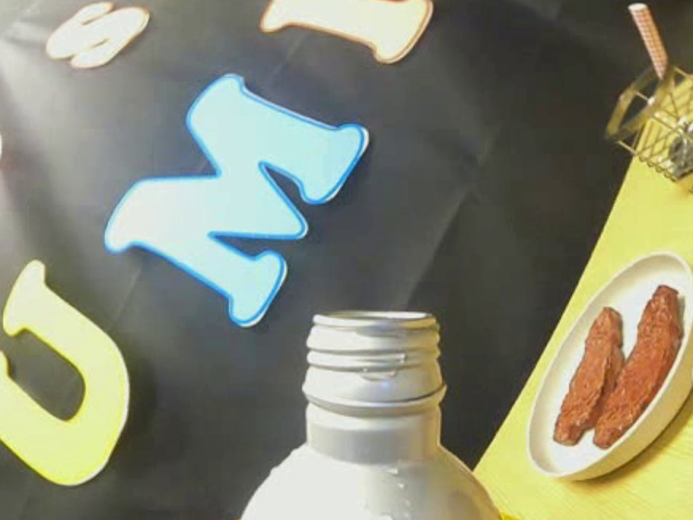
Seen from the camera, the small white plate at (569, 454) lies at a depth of 31.3 centimeters.
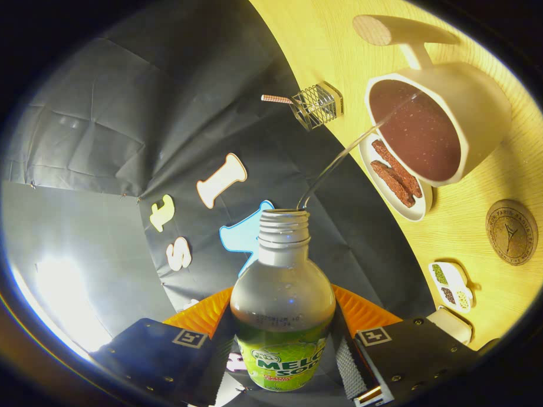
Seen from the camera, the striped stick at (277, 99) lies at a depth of 32.8 centimeters.
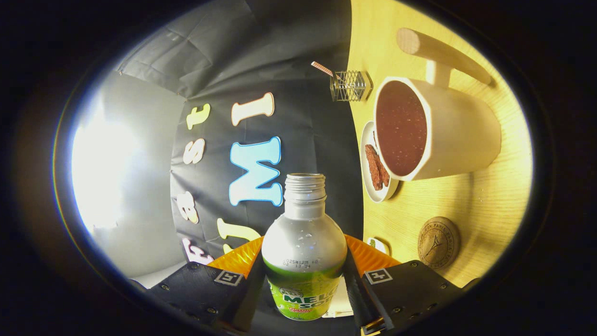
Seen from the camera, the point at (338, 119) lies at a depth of 62.9 centimeters.
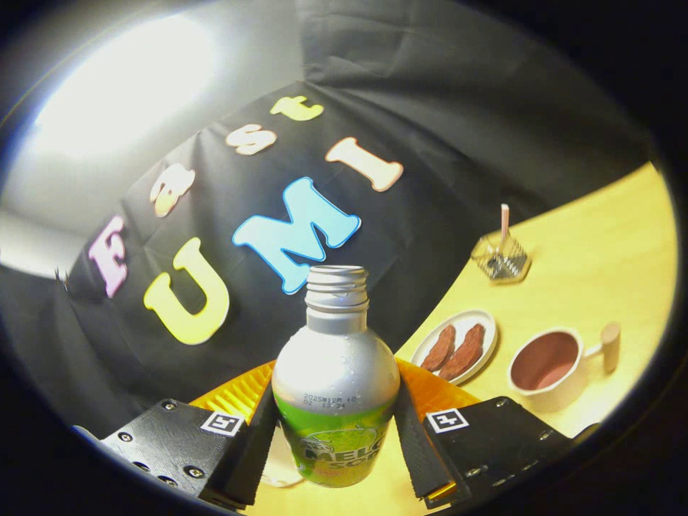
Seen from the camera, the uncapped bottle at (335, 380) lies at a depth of 8.3 centimeters.
